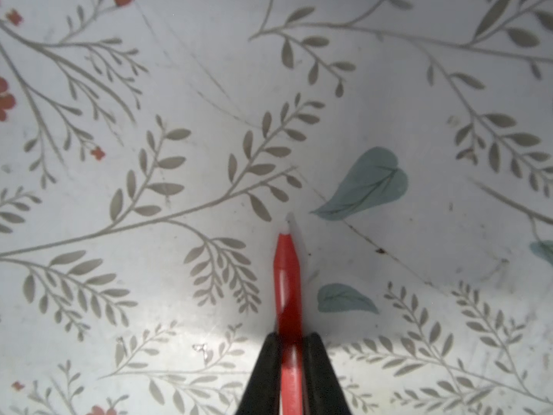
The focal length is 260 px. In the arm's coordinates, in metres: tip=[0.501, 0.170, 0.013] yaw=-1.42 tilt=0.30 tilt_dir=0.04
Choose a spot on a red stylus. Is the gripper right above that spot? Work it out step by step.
Red stylus: pixel (288, 299)
Spot straight below the gripper: (297, 349)
Error right in the image ≈ -0.004 m
Error up in the image ≈ 0.020 m
Image right, in the arm's axes = (cos(yaw), sin(yaw)) = (cos(-1.42), sin(-1.42)) = (0.150, -0.989)
Image up, in the arm's axes = (-sin(yaw), cos(yaw)) = (0.989, 0.150)
Move = error right × image right + error up × image up = -0.004 × (0.150, -0.989) + 0.020 × (0.989, 0.150) = (0.019, 0.007) m
Target = tip + move = (0.501, 0.170) + (0.019, 0.007) = (0.520, 0.177) m
Length of the move = √(0.019² + 0.007²) = 0.02025 m
Lined up (within 0.02 m)? 0.02025 ≥ 0.02, so no
